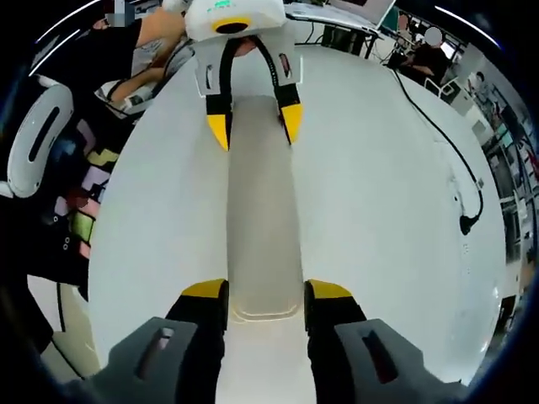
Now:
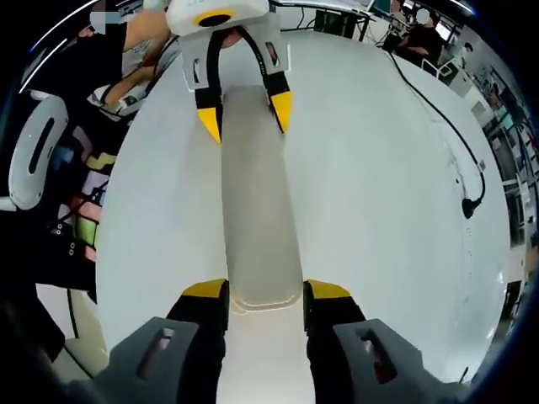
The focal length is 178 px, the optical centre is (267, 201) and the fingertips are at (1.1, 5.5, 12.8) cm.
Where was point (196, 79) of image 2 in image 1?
[208, 85]
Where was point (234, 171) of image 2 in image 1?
[243, 178]
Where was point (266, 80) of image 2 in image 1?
[277, 91]
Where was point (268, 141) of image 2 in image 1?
[276, 152]
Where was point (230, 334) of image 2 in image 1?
[228, 339]
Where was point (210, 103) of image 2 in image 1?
[220, 110]
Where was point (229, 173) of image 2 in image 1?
[238, 180]
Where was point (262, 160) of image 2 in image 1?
[272, 169]
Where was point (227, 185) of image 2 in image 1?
[236, 192]
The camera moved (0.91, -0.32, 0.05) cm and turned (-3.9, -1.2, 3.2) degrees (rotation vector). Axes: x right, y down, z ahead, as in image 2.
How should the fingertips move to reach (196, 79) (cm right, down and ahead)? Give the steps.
Match in image 1: (208, 85)
Lens distortion: too large to triangulate
Estimated depth ≈ 13.6 cm
Right of the camera ≈ -7.0 cm
Down from the camera ≈ -12.1 cm
From the fingertips = (right, down, depth) - fingertips = (-7.0, -12.1, 13.6) - (1.1, 5.5, 12.8) = (-8.1, -17.6, 0.8) cm
Would closing now pinch that exact spot? no
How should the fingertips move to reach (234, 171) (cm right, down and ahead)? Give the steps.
Match in image 1: (243, 178)
Lens distortion: small
Without the rotation = (243, 178) rotated by (3.9, 1.2, -3.2) degrees = (245, 167)
Shift in x = 245 - 234 = 11 px
Pixels from centre = 245 - 267 = -22 px
Depth = (focal length × move right - pixels from centre × move ahead) / shift = (178 × 0.91 - (-22) × 0.05) / 11 = (161.98 - (-1.1)) / 11 = 163.08 / 11 = 14.8 cm
Right of the camera = (x - centre x) × depth / focal length = (234 - 267) × 14.8 / 178 = -2.7 cm
Down from the camera = (y - centre y) × depth / focal length = (171 - 201) × 14.8 / 178 = -2.5 cm
From the fingertips = (right, down, depth) - fingertips = (-2.7, -2.5, 14.8) - (1.1, 5.5, 12.8) = (-3.8, -8.0, 2.0) cm
Would closing now pinch that exact spot? no
